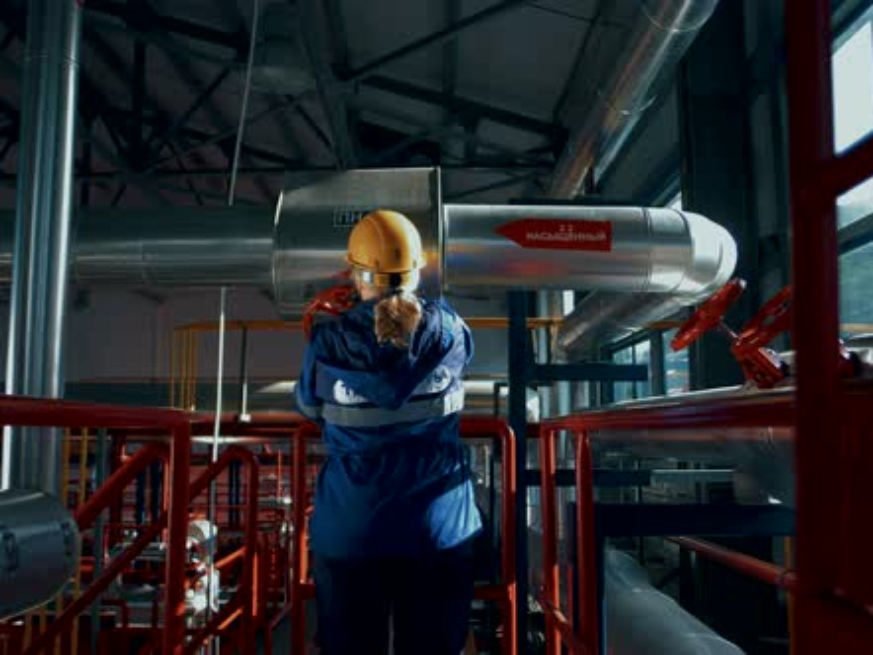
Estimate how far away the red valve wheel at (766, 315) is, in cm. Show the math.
Opposite edges: (791, 287), (737, 341)
Physical size ~ 18.9 cm
Apparent size = sqrt((791 - 737)**2 + (341 - 287)**2) = 76 px
Focal length ~ 790 px
Depth = focal length * physical size / apparent size = 790 * 18.9 / 76 = 196.5 cm
